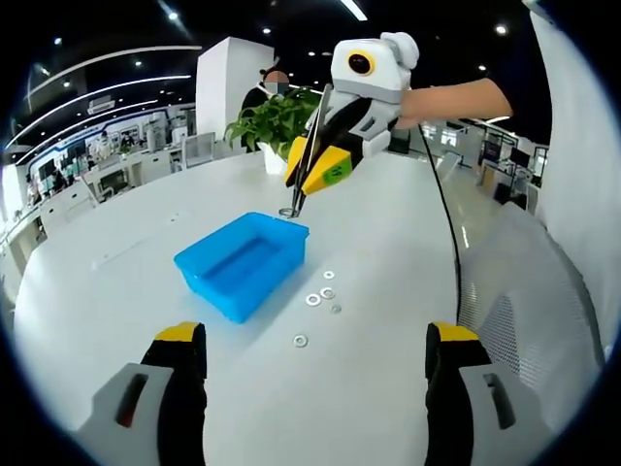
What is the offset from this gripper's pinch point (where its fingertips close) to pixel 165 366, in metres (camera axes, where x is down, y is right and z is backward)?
(-0.006, -0.062, 0.064)

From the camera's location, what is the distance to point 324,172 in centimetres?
15.6

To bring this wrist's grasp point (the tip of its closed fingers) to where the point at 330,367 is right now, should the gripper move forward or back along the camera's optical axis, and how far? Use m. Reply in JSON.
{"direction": "forward", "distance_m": 0.057}

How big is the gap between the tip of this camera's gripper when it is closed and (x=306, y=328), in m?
0.110

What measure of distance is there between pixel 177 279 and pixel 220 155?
2.843 metres

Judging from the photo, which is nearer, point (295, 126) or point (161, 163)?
point (295, 126)

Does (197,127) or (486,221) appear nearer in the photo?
(486,221)

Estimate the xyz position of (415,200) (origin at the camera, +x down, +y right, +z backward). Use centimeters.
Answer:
(-10.8, 32.5, -59.3)

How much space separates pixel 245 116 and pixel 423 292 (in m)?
0.804

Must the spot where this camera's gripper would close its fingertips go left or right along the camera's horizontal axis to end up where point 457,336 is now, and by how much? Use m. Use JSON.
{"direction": "right", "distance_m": 0.070}

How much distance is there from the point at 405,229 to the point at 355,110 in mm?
307

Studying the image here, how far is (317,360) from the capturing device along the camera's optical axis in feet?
0.588

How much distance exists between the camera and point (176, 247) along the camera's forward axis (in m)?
0.328

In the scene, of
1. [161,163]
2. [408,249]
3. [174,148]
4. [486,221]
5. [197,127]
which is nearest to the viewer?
[408,249]

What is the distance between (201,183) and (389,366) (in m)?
0.785

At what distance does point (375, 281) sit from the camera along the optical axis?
285 millimetres

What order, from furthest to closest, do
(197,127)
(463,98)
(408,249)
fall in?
(197,127)
(408,249)
(463,98)

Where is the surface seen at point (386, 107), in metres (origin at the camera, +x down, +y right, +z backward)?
(-0.126, 0.072, -0.167)

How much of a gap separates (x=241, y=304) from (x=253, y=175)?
2.145ft

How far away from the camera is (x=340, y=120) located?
184mm

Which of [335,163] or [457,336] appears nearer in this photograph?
[457,336]

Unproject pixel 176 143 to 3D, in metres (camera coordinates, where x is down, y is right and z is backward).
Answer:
(-1.487, -2.252, -2.546)

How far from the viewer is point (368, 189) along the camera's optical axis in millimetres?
650

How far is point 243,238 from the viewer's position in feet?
1.099

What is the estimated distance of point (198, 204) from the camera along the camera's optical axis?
505mm

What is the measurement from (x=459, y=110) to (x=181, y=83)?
250.26 inches

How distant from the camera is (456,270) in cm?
30.5
